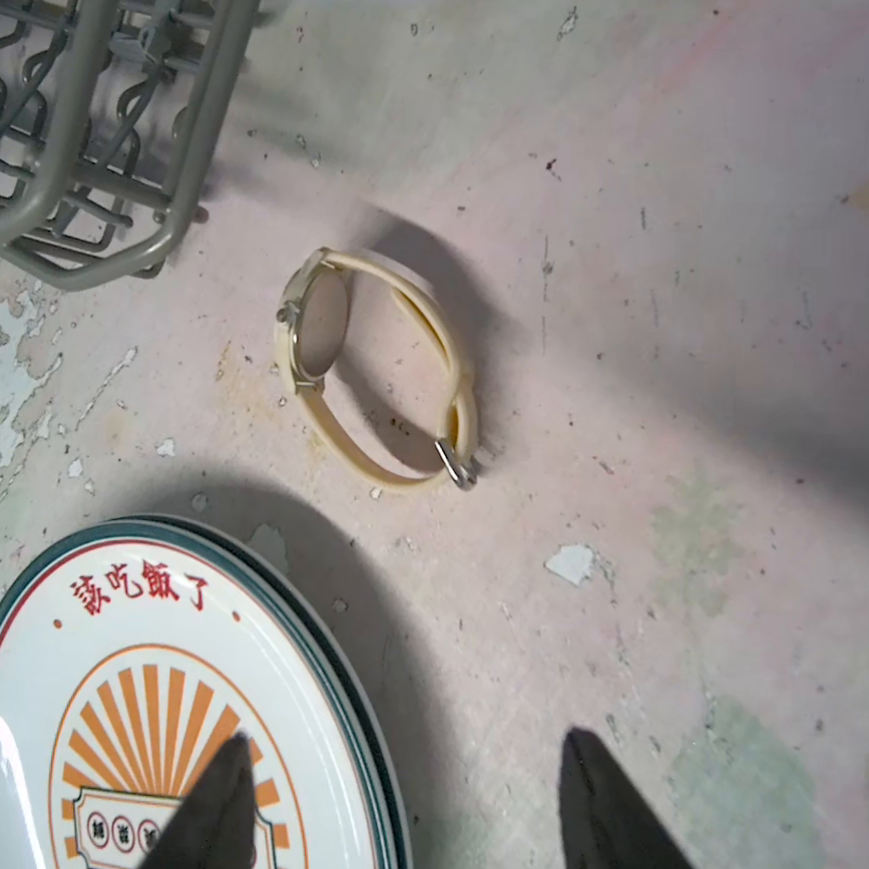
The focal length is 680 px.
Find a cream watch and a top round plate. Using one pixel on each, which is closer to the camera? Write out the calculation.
Cream watch: at (313, 319), depth: about 19.1 cm
Top round plate: at (145, 653), depth: about 22.4 cm
Comparison: 19.1 < 22.4
Closer to the camera: cream watch
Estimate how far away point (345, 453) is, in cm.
18.9
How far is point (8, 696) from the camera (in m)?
0.24
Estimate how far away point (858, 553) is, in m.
0.15
